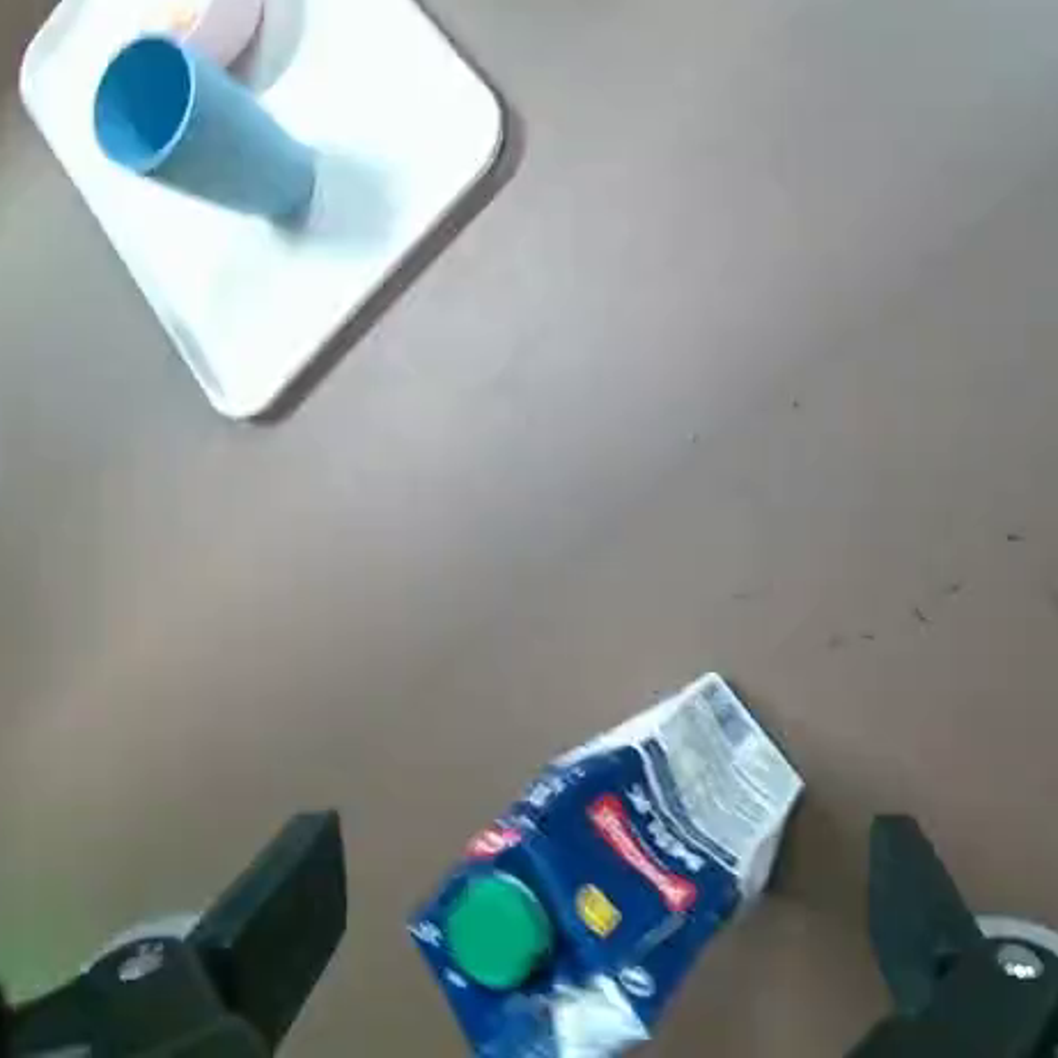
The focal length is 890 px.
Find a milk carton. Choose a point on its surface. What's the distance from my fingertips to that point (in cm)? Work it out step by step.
Where the fingertips would meet: at (613, 822), depth ~ 15.6 cm
Milk carton: at (604, 887), depth ~ 27.9 cm
Forward = object depth - fingertip depth = 27.9 - 15.6 = 12.3 cm
Right of the fingertips ~ -0.9 cm
Down from the fingertips ~ 6.4 cm
Total distance = sqrt(forward**2 + right**2 + down**2) = sqrt(12.3**2 + (-0.9)**2 + 6.4**2) = 13.9 cm
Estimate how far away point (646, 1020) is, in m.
0.26
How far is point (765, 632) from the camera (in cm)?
44.8
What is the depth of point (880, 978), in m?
0.42
